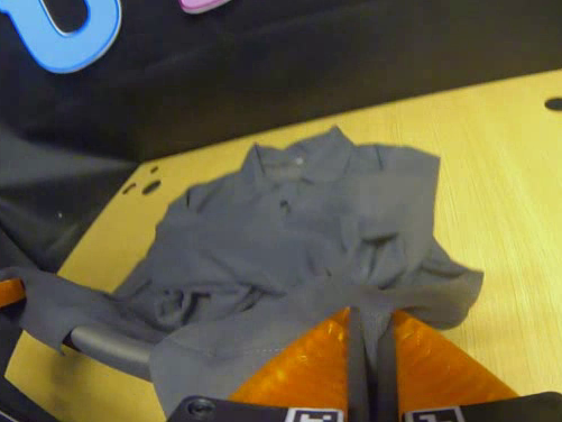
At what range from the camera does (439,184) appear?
1.388 ft

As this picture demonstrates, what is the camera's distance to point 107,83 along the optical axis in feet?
2.105

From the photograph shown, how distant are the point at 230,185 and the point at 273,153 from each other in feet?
0.332

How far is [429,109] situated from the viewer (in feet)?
1.858

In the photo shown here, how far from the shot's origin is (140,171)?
87.5 centimetres

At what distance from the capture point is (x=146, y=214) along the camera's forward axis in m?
0.675

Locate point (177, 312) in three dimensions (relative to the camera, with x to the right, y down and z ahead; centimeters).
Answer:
(-12.0, 13.0, 38.0)

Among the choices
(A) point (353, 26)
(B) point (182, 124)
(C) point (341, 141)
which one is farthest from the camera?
(B) point (182, 124)

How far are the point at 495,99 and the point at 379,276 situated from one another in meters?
0.432

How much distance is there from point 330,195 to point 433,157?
15.2cm

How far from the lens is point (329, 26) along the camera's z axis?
488 millimetres

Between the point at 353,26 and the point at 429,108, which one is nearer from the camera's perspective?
the point at 353,26

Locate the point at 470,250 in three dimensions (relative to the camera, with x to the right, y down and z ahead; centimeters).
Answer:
(18.9, 5.2, 32.9)

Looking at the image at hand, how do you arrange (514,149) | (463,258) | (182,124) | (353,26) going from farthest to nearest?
(182,124) → (353,26) → (514,149) → (463,258)

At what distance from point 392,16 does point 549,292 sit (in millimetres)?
482

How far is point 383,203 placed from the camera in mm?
387

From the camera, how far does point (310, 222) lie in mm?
459

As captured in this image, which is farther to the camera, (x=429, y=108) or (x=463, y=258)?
(x=429, y=108)

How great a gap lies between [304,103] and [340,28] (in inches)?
7.45

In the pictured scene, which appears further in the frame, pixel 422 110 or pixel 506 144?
pixel 422 110

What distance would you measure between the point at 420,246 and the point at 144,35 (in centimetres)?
58.0

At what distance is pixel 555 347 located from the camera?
21.1 cm

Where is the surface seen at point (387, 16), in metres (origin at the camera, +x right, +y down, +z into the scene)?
(0.151, -0.336, 0.455)
